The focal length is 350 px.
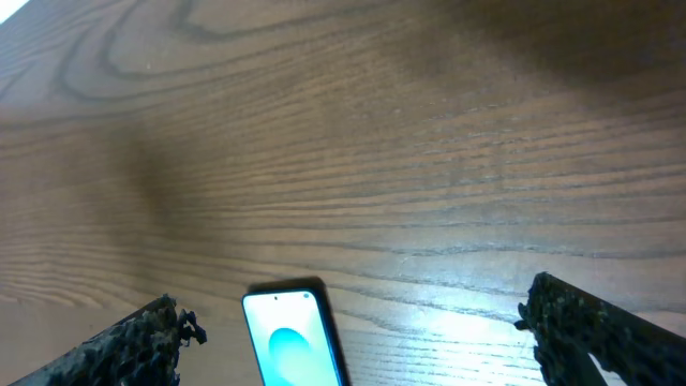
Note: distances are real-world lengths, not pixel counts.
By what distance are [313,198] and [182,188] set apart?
0.132 m

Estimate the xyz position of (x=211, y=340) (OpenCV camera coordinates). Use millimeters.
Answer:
(-113, 132, 306)

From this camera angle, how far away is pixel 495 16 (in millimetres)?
175

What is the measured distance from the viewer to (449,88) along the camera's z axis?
0.190 m

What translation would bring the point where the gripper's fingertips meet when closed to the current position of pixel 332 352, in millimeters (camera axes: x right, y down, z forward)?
(-5, 75, 142)

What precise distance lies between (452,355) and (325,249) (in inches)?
4.03

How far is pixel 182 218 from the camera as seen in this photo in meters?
0.304

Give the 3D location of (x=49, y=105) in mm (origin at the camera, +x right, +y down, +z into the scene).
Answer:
(-326, -96, 387)

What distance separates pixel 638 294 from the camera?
0.531 ft

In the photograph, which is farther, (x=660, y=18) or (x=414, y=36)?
(x=414, y=36)

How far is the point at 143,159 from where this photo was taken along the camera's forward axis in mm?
320

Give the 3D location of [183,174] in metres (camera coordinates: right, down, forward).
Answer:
(-0.133, -0.015, 0.297)

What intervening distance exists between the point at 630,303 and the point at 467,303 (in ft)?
0.245

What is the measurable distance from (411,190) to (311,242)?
0.081 metres

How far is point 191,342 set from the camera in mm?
320

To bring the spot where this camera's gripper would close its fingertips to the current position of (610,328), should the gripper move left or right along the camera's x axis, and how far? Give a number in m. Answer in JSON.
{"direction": "right", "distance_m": 0.051}

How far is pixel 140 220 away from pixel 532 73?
1.116ft

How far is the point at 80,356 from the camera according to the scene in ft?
0.212

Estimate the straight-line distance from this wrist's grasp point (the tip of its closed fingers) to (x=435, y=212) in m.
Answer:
0.122

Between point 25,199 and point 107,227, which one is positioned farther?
point 25,199

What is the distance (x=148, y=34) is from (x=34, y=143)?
0.244 m

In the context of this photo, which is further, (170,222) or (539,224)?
(170,222)

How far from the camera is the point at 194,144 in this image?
0.938 feet

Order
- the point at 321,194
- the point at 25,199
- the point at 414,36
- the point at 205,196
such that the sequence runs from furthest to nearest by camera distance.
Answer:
the point at 25,199 → the point at 205,196 → the point at 321,194 → the point at 414,36

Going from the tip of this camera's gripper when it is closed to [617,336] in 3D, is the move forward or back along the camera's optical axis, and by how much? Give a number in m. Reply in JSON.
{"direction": "back", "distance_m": 0.032}

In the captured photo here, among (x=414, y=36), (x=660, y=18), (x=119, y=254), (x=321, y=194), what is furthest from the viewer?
(x=119, y=254)

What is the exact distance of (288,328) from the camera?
250 millimetres
